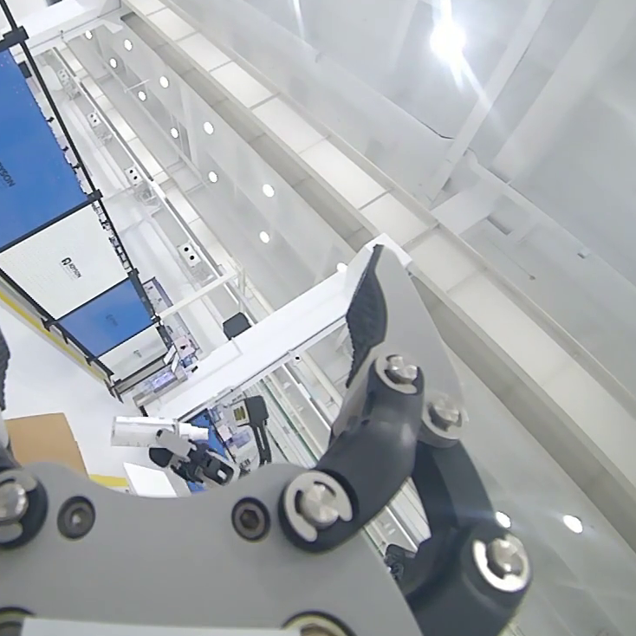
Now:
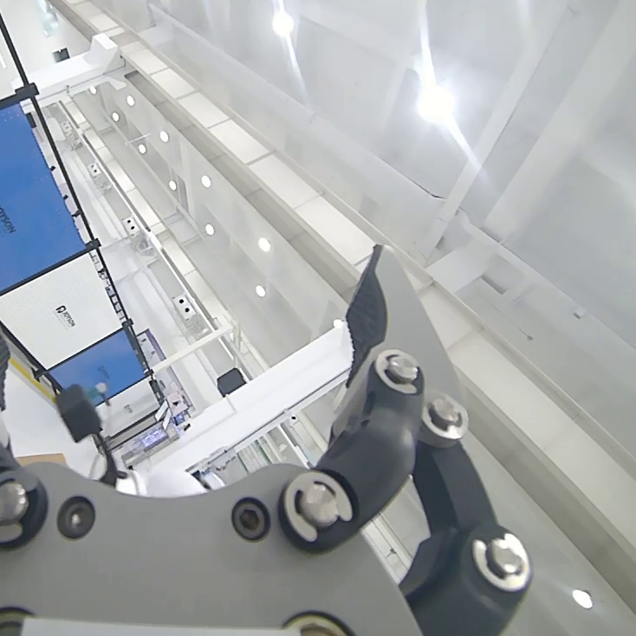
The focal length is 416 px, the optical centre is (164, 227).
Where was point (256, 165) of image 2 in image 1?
[259, 109]
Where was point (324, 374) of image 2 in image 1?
[327, 316]
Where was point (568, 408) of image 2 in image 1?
[569, 346]
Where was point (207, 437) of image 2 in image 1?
[214, 377]
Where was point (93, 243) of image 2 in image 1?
[95, 195]
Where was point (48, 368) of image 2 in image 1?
[57, 318]
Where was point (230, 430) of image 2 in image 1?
[236, 370]
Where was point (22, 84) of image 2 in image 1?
[10, 28]
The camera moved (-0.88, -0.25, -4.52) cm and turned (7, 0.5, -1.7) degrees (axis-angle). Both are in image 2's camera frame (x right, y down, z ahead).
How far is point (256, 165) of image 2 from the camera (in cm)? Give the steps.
Same point in image 1: (259, 109)
Lens distortion: small
Corrected for the turn = (259, 109) rotated by (-7, -0.5, 1.7) degrees = (255, 165)
Shift in x = 255 - 256 = -1 px, too small to triangulate
Estimated depth ≈ 836.0 cm
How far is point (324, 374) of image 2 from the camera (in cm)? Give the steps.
Same point in image 1: (327, 316)
Lens distortion: small
Corrected for the turn = (327, 316) rotated by (-7, -0.5, 1.7) degrees = (325, 375)
Shift in x = 325 - 324 = 1 px, too small to triangulate
Estimated depth ≈ 708.7 cm
